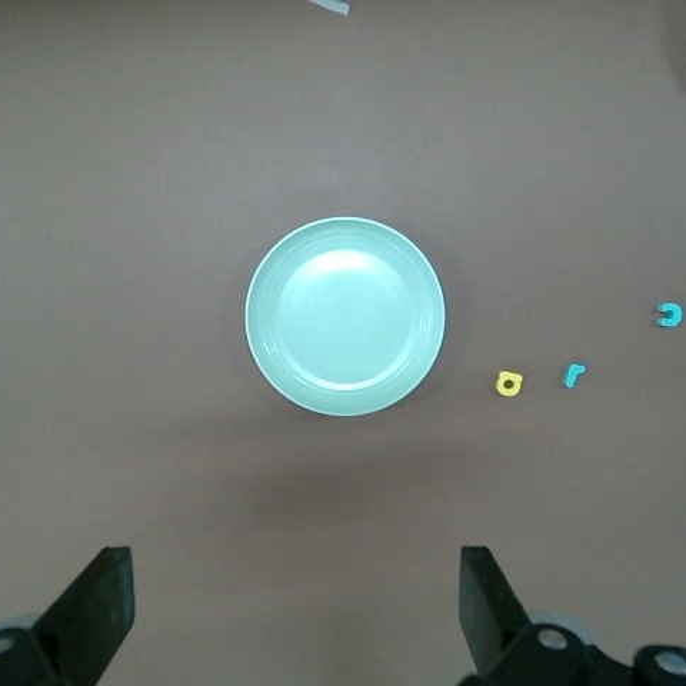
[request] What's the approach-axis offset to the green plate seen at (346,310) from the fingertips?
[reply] About 16.0 inches.
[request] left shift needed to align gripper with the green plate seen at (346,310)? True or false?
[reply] false
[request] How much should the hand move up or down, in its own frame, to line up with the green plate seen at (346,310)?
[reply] 2.6 inches up.
